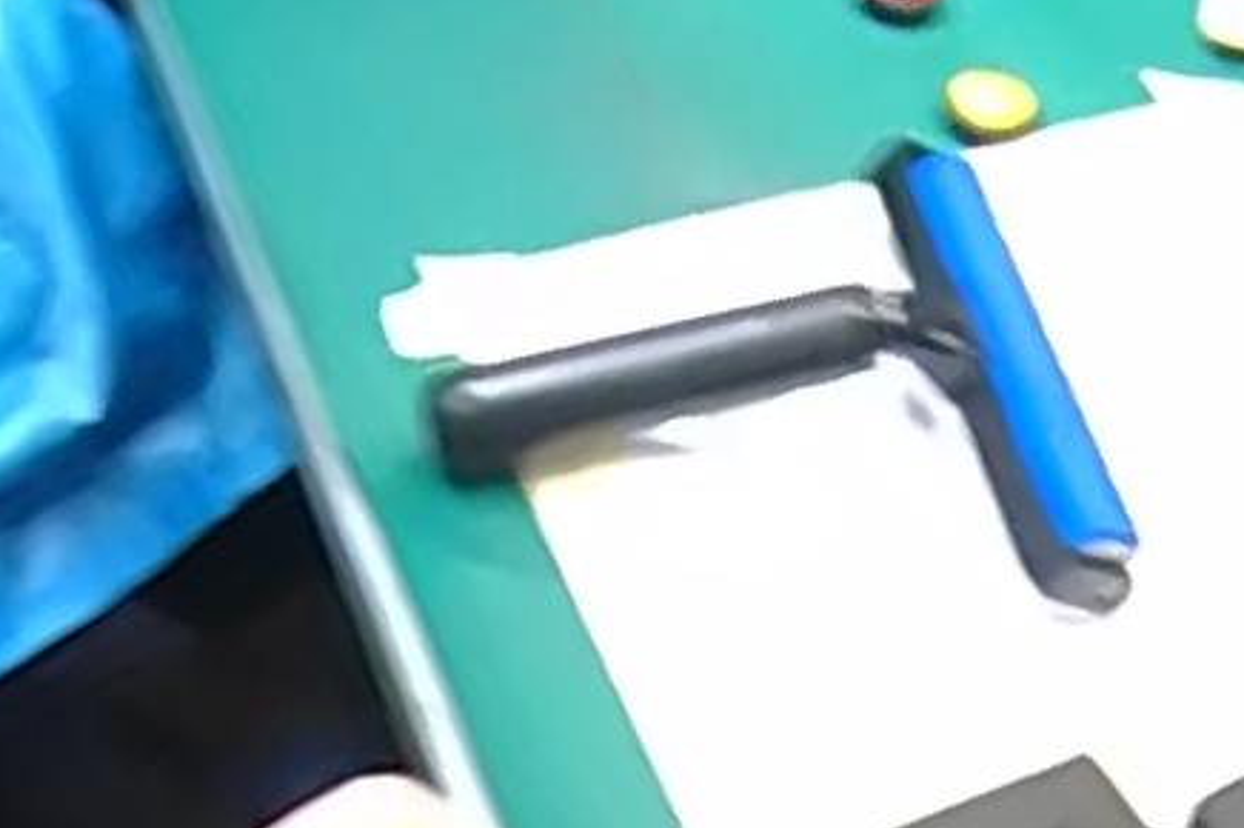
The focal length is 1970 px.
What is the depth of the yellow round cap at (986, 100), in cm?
66.6
